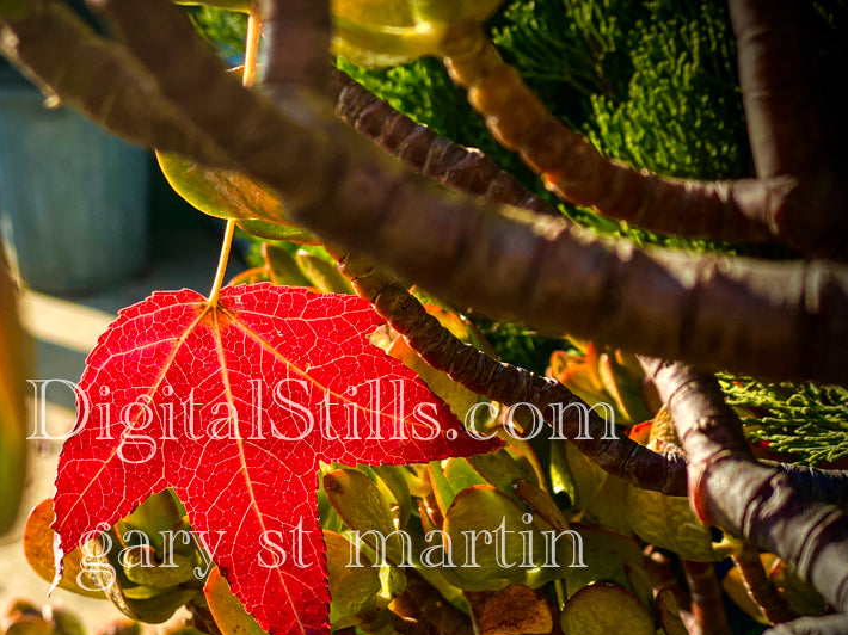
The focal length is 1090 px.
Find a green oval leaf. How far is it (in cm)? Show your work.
Pixel: (231, 198)
Edges: (157, 160), (317, 241)
Size in the image = √((317 − 157)² + (241 − 160)²) = 179 px
Real size ≈ 4.0 cm
Distance = focal length × real size / size in the image = 1090 × 4.0 / 179 = 24.4 cm
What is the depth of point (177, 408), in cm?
26.8
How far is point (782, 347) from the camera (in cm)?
15.1
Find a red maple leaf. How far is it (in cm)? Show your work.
Pixel: (247, 437)
Edges: (79, 423), (491, 448)
Size in the image = √((491 − 79)² + (448 − 423)²) = 413 px
Real size ≈ 9.9 cm
Distance = focal length × real size / size in the image = 1090 × 9.9 / 413 = 26.1 cm
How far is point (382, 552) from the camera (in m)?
0.274
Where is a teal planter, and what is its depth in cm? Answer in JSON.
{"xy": [61, 190], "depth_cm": 187.4}
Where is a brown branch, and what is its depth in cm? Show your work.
Pixel: (514, 383)
Edges: (335, 259), (686, 493)
Size in the image = √((686 − 335)² + (493 − 259)²) = 422 px
Real size ≈ 10.0 cm
Distance = focal length × real size / size in the image = 1090 × 10.0 / 422 = 25.8 cm
